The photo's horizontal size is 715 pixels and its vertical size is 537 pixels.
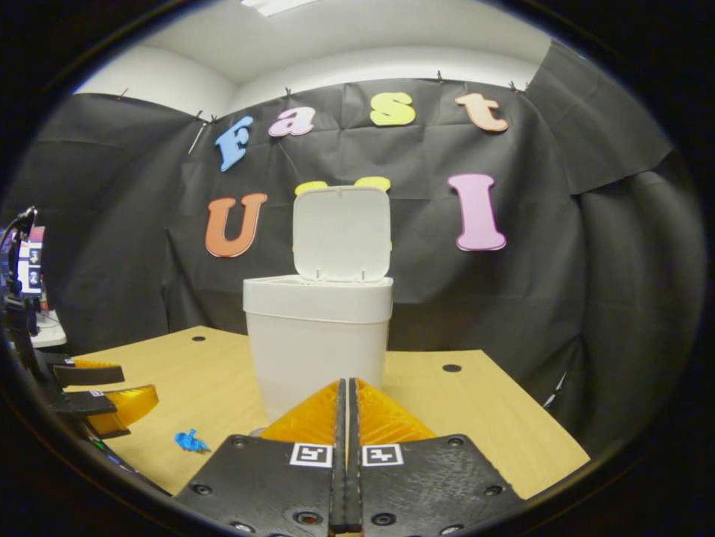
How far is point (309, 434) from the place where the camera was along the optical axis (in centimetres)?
8.0

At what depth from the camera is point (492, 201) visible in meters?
0.658

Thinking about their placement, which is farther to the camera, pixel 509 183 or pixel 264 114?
pixel 264 114

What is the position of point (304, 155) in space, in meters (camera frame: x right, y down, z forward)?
(-0.215, -0.530, 0.867)

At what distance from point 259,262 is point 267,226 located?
0.156 m

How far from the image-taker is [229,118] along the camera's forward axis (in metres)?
0.988

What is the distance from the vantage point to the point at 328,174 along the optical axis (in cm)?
82.5

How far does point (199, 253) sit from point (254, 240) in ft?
1.011

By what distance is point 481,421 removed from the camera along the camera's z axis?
314 mm

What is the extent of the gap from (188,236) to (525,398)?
136.2 cm

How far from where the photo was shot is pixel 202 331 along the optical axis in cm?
80.3

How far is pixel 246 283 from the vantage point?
0.289 m

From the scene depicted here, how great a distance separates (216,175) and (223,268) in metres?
0.555

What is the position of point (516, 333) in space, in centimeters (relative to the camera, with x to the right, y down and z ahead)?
(53.3, 23.6, 63.9)

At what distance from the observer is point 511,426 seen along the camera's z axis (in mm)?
271

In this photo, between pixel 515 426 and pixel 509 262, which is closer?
pixel 515 426

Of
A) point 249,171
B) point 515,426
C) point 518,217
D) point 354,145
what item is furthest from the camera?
point 249,171

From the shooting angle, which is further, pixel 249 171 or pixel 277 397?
pixel 249 171

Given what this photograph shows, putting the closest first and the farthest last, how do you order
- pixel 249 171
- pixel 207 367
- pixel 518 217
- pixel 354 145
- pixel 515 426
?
pixel 515 426, pixel 207 367, pixel 518 217, pixel 354 145, pixel 249 171

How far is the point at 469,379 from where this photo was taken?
1.624 feet

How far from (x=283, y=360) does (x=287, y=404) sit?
0.089m

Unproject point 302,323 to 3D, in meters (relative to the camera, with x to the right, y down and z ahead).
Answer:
(-0.066, 0.074, 0.272)

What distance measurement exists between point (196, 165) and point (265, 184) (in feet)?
1.681
